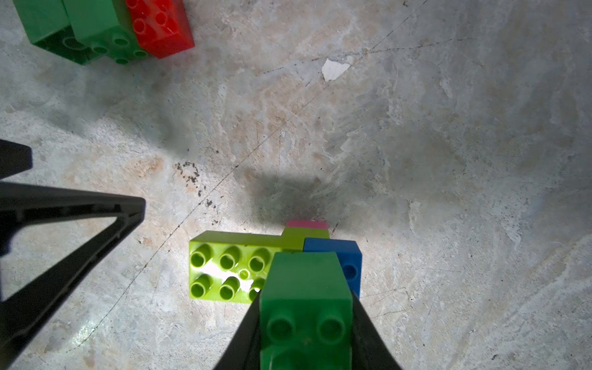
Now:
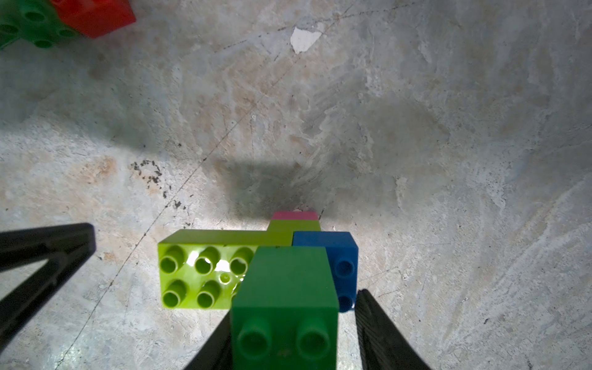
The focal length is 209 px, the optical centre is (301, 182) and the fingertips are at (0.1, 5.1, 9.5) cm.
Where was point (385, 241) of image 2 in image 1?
[395, 261]
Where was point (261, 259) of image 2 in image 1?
[285, 258]
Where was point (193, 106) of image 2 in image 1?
[232, 119]
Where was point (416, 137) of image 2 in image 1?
[432, 165]
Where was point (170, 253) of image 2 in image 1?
[200, 250]
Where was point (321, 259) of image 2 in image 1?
[334, 261]
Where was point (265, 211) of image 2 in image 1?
[285, 218]
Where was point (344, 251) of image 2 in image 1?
[350, 257]
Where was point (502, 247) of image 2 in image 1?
[515, 283]
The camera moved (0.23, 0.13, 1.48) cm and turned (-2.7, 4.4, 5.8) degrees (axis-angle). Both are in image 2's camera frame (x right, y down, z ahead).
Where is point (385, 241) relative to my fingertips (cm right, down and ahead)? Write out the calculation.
In image 1: (395, 261)
Lens distortion: small
Without the rotation = (395, 261) rotated by (2.7, -4.4, -5.8) degrees = (382, 239)
Shift in x = 382 - 385 = -3 px, too small to triangulate
Depth ~ 16.2 cm
Right of the camera ~ 6.6 cm
Down from the camera ~ 4.3 cm
From the fingertips = (right, down, depth) - fingertips = (6.6, 4.3, 16.2) - (0.1, 5.1, 9.5) = (6.5, -0.8, 6.7) cm
Between the fingers? no
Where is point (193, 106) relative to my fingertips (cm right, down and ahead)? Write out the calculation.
In image 1: (232, 119)
Lens distortion: small
Without the rotation = (232, 119) rotated by (2.7, -4.4, -5.8) degrees = (206, 115)
Shift in x = 206 - 193 = 13 px
Pixels from centre = 206 - 301 = -95 px
Depth = (focal length * move right - pixels from centre * move ahead) / shift = (209 * 0.23 - (-95) * 1.48) / 13 = (48.07 - (-140.6)) / 13 = 188.67 / 13 = 14.5 cm
Right of the camera ~ -7.6 cm
Down from the camera ~ -5.0 cm
From the fingertips = (right, down, depth) - fingertips = (-7.6, -5.0, 14.5) - (0.1, 5.1, 9.5) = (-7.7, -10.1, 5.0) cm
Between the fingers? no
